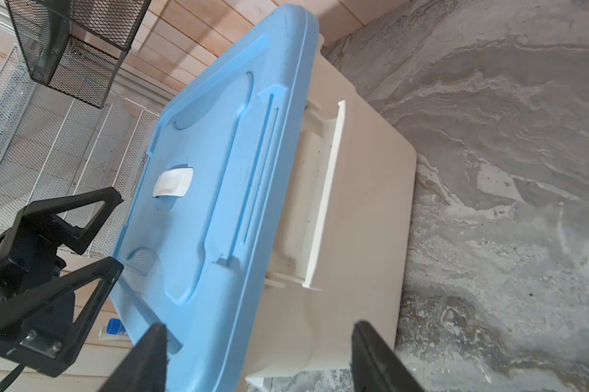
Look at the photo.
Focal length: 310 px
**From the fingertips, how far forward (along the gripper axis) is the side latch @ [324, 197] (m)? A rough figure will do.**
The side latch @ [324, 197] is 0.08 m ahead.

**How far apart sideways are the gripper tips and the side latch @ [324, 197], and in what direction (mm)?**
Estimate: 36 mm right.

